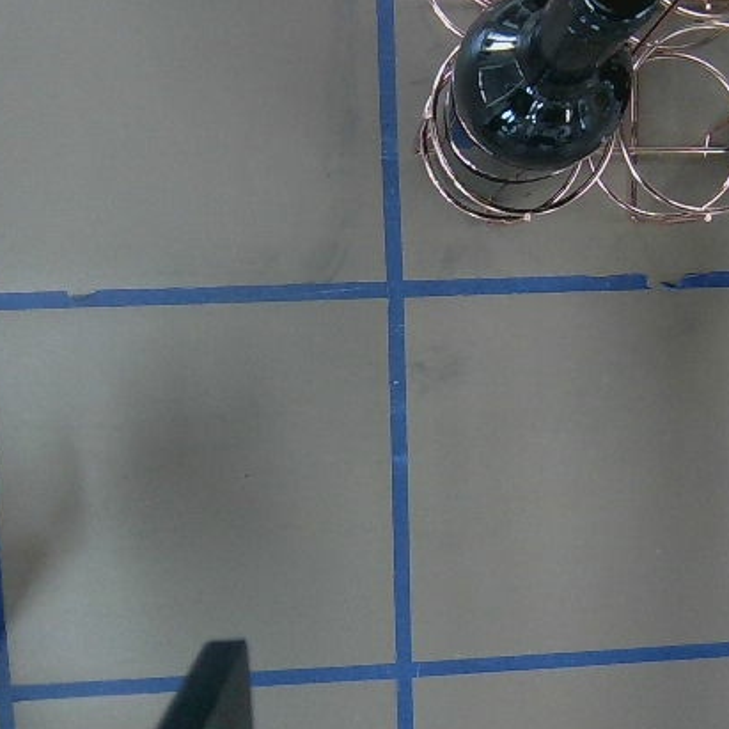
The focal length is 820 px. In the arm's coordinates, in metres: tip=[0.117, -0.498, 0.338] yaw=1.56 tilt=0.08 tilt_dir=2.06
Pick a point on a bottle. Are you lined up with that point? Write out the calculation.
Bottle: at (541, 71)
Spot straight below the gripper: (418, 417)
Gap right in the picture ≈ 0.037 m
Gap up in the picture ≈ 0.149 m
Picture right, in the arm's axes = (cos(yaw), sin(yaw)) = (cos(1.56), sin(1.56)) = (0.011, 1.000)
Picture up, in the arm's axes = (-sin(yaw), cos(yaw)) = (-1.000, 0.011)
Move = gap right × picture right + gap up × picture up = 0.037 × (0.011, 1.000) + 0.149 × (-1.000, 0.011) = (-0.149, 0.039) m
Goal = tip + move = (0.117, -0.498) + (-0.149, 0.039) = (-0.032, -0.459) m
Distance to move = √((-0.149)² + 0.039²) = 0.154 m
Lined up (within 0.02 m)? 0.154 ≥ 0.02, so no
